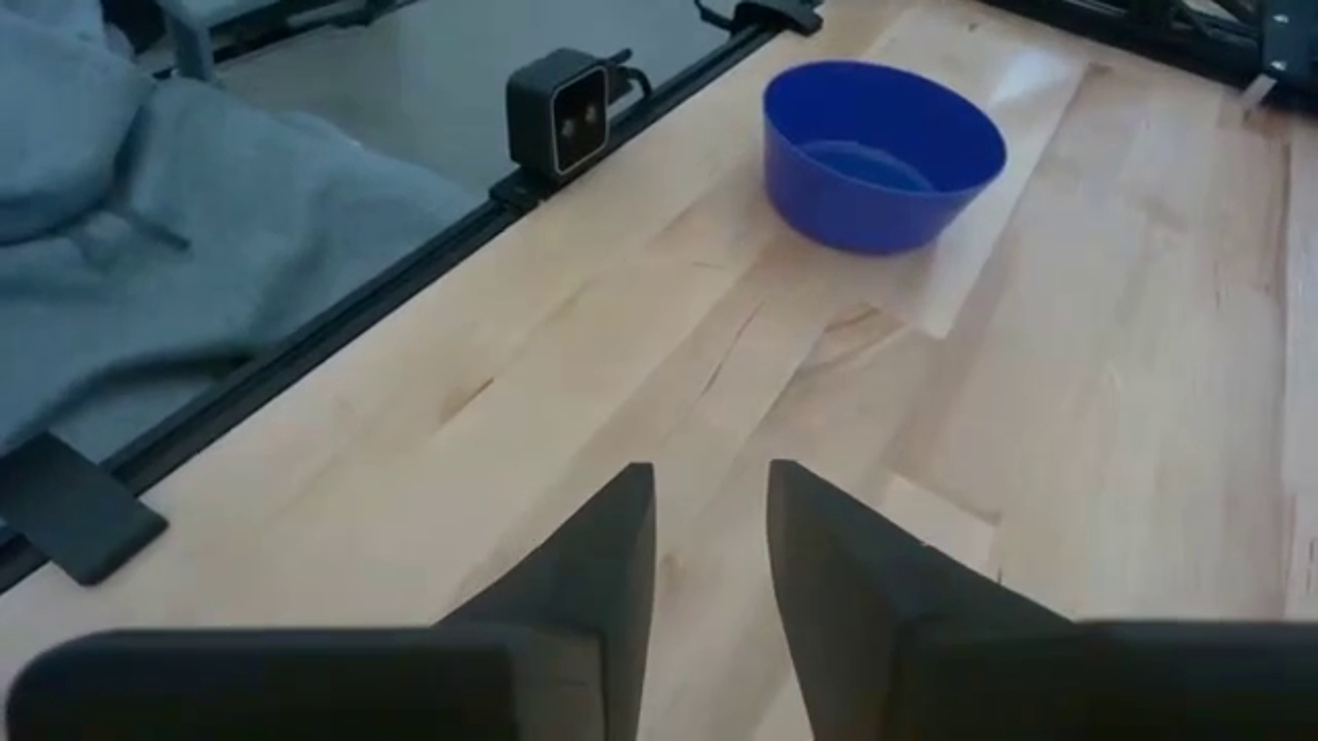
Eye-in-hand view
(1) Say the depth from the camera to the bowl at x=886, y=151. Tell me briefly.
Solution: The bowl at x=886, y=151 sits 0.375 m from the camera.
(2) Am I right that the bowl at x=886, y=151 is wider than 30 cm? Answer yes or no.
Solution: No.
